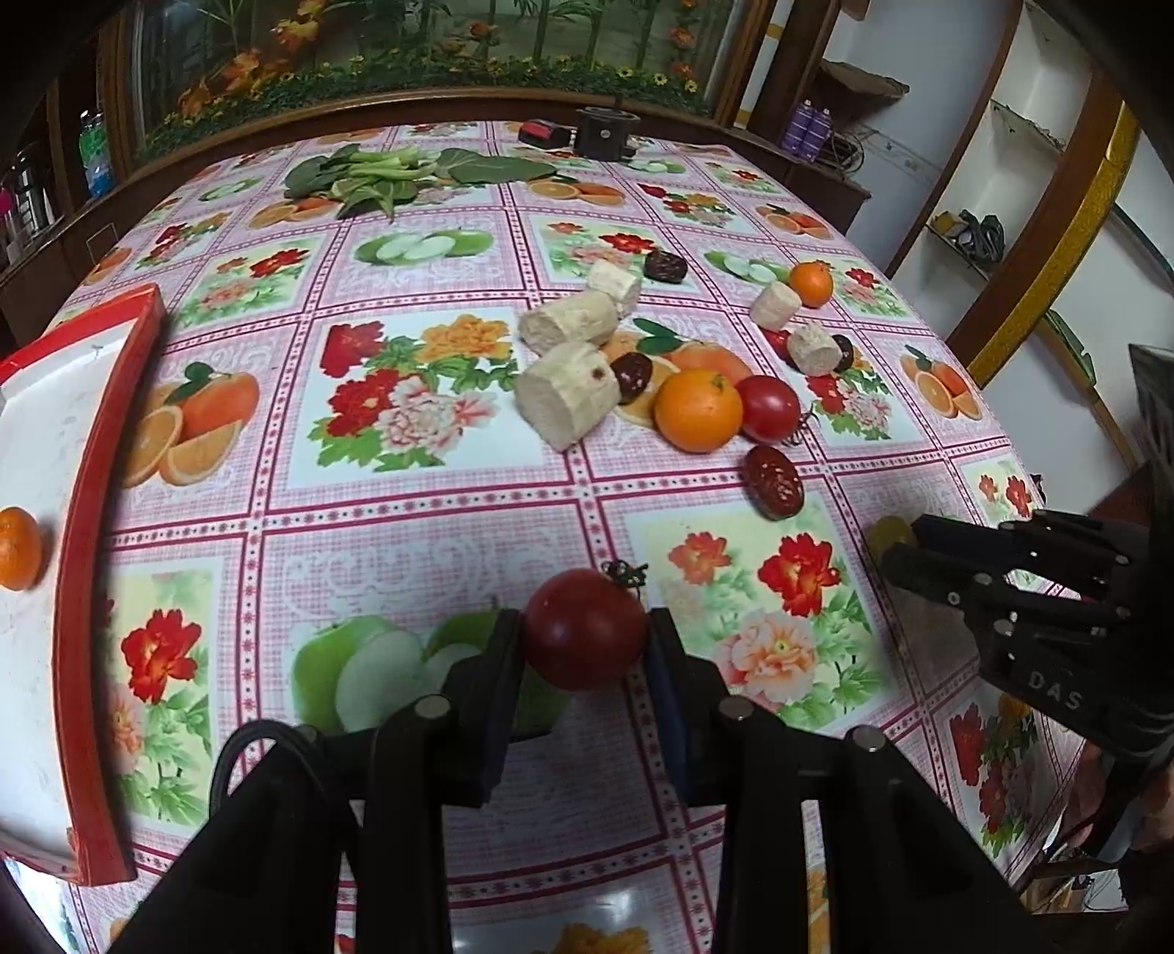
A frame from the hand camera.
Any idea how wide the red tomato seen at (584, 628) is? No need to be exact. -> 31 mm
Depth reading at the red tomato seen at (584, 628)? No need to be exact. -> 103 mm
